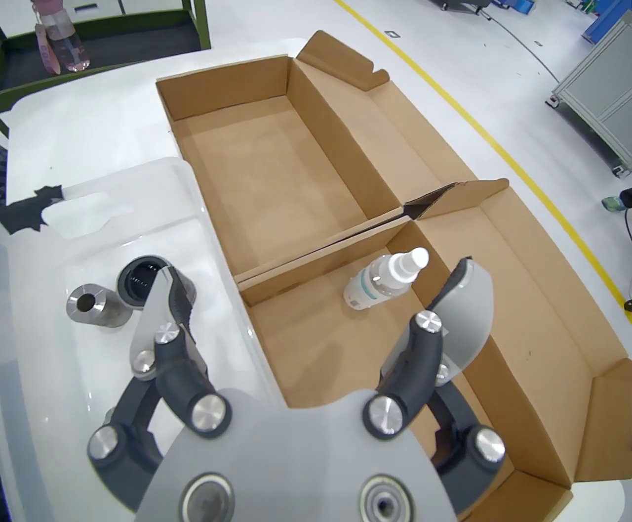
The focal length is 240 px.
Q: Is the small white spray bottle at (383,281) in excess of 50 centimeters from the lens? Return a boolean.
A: false
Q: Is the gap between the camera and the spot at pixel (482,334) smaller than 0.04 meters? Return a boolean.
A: false
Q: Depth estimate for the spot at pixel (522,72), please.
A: 2.109 meters
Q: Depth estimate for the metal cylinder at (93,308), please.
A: 0.218 meters
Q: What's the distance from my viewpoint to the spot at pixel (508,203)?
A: 0.374 meters
